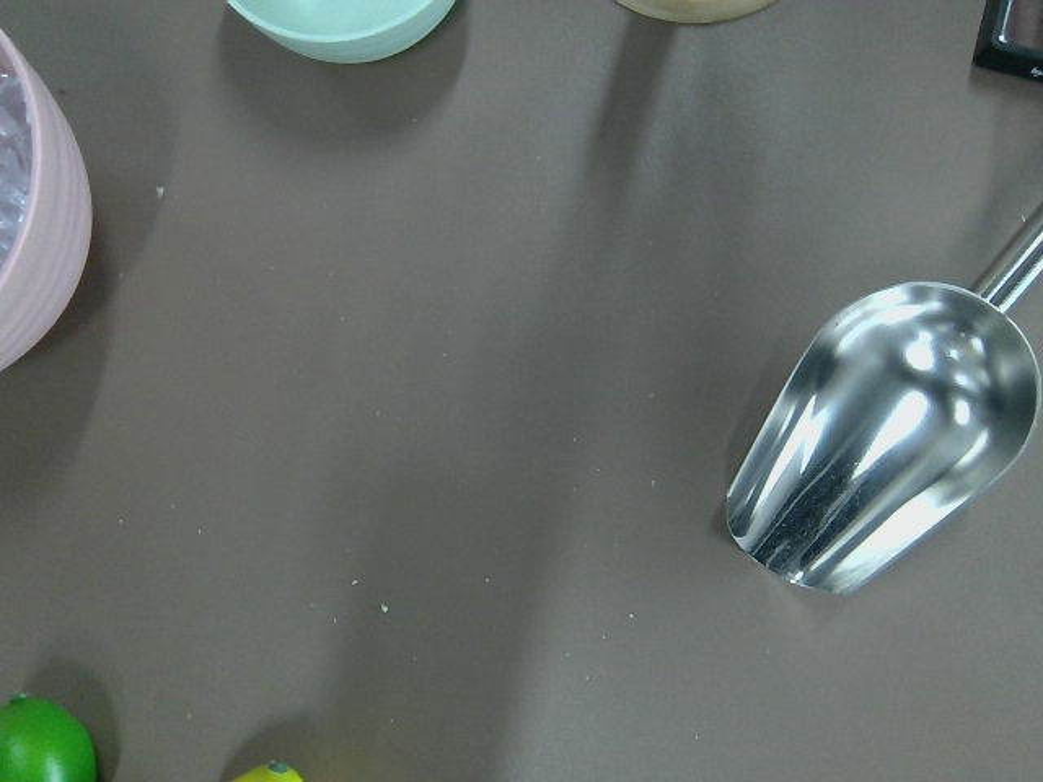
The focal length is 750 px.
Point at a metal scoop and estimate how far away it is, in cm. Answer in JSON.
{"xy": [903, 411], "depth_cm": 33.5}
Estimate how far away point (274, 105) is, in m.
0.402
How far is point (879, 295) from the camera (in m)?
0.326
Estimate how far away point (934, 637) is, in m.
0.348
